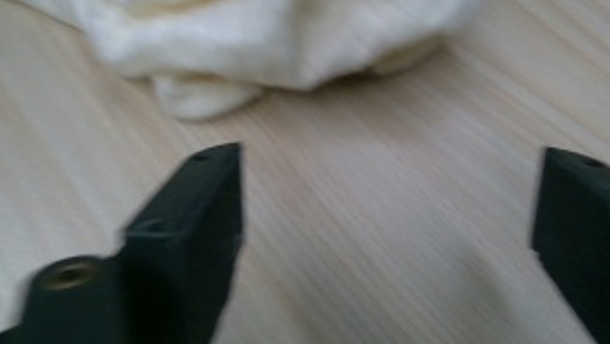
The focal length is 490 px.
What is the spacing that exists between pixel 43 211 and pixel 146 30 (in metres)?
0.06

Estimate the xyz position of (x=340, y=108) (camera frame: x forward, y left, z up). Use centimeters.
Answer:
(14.2, -1.1, 1.9)

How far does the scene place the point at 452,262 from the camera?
12.1 cm

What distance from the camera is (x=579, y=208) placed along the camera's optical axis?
79 mm

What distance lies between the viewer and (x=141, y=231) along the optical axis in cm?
6.7

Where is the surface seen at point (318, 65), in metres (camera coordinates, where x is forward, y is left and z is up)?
(0.132, -0.004, 0.029)

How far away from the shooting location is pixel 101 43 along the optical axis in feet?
0.46

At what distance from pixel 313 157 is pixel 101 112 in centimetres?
6.5

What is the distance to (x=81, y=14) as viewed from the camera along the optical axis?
0.506 feet

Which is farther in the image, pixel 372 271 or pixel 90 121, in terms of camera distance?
pixel 90 121

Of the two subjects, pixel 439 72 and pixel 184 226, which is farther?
pixel 439 72

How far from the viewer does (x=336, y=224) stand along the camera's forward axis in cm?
12.8

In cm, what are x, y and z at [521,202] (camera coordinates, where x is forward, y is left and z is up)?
(12.7, -5.8, -0.8)

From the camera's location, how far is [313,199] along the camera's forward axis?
13.1 centimetres

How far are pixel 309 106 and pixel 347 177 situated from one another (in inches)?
1.01

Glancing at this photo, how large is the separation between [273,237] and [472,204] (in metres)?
0.05

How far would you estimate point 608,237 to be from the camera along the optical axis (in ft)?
0.23

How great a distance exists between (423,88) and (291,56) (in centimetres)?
4.2

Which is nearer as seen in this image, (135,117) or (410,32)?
(410,32)

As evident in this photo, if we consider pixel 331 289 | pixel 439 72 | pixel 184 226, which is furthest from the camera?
pixel 439 72

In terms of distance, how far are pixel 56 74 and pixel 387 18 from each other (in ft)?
0.34

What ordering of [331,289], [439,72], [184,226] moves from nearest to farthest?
[184,226], [331,289], [439,72]

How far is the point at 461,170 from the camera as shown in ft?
0.43
